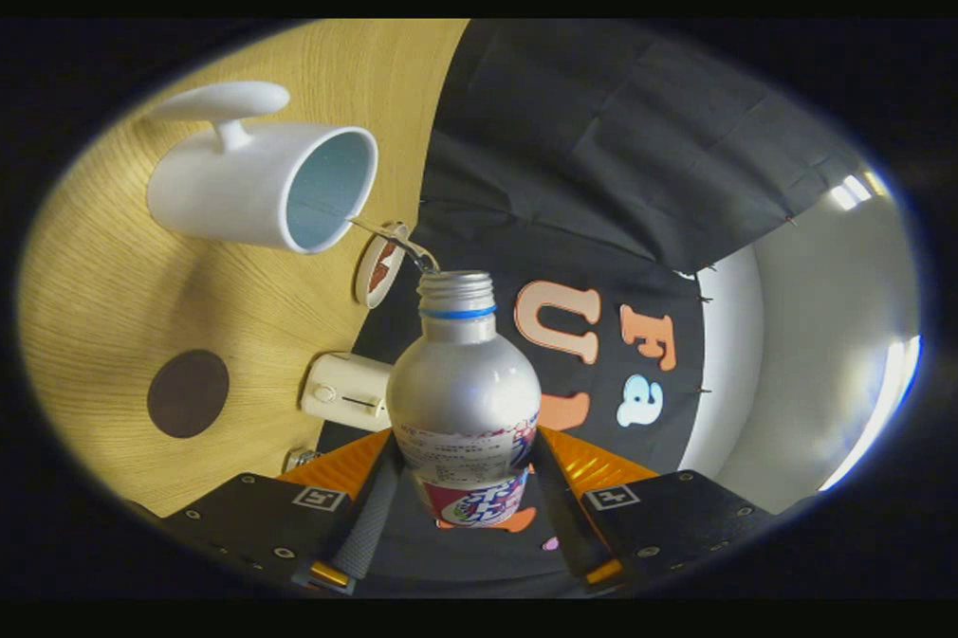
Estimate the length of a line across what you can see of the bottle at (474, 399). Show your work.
Actual span ≈ 5.8 cm
Opposite edges: (388, 385), (538, 410)
Apparent span = √((538 - 388)² + (410 - 385)²) = 152 px
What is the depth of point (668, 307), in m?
0.97
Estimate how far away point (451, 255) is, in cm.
90.2
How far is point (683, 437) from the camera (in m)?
0.88
